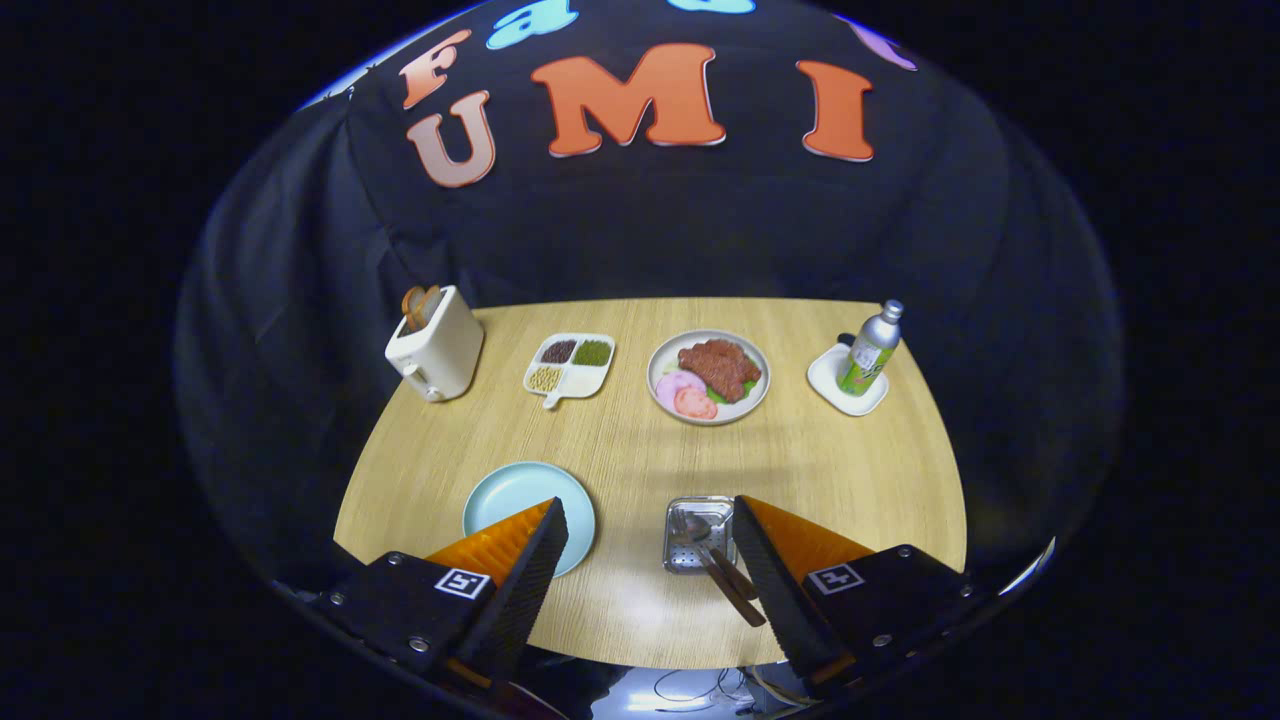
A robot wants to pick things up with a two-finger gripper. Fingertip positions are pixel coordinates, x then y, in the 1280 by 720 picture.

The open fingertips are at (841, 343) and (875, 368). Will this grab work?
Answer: No

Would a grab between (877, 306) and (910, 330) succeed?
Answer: Yes

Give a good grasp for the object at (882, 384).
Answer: [[869, 310], [905, 331]]

